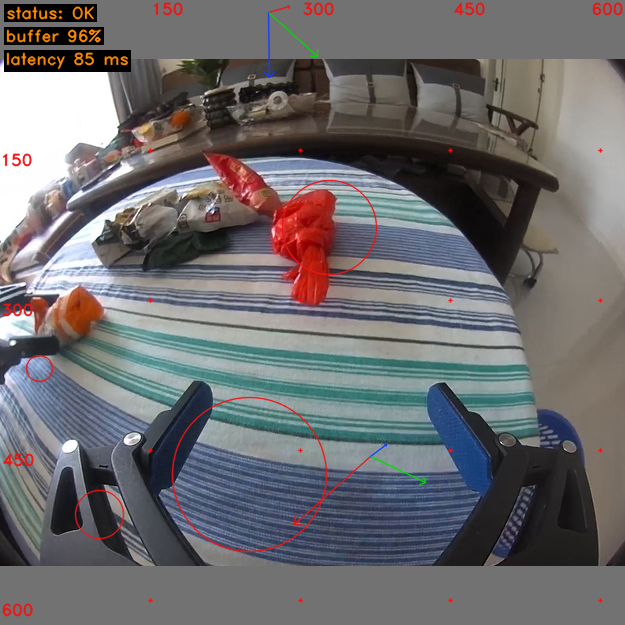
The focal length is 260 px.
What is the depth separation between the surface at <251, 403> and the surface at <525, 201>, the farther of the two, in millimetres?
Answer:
268 mm
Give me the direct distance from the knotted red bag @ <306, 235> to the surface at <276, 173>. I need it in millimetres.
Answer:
225 mm
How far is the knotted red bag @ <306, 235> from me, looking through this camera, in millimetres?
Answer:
168 mm
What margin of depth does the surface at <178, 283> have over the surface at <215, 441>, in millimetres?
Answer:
79 mm
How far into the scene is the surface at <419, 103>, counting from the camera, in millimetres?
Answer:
1197 mm
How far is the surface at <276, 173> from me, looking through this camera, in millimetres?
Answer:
331 mm
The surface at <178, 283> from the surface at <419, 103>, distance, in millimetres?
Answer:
1906 mm
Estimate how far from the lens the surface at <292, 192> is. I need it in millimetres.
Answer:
285 mm
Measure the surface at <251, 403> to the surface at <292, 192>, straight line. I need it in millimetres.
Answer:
247 mm
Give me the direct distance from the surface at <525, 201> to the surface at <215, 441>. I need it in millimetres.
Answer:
690 mm
